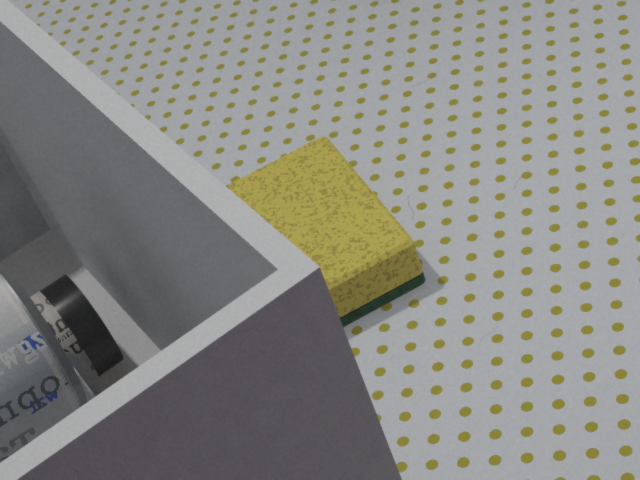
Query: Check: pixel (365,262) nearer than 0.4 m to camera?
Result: no
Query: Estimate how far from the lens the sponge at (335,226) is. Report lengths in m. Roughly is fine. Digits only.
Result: 0.66
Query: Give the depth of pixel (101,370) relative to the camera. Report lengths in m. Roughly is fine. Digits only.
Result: 0.65
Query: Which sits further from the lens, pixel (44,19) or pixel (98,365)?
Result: pixel (44,19)
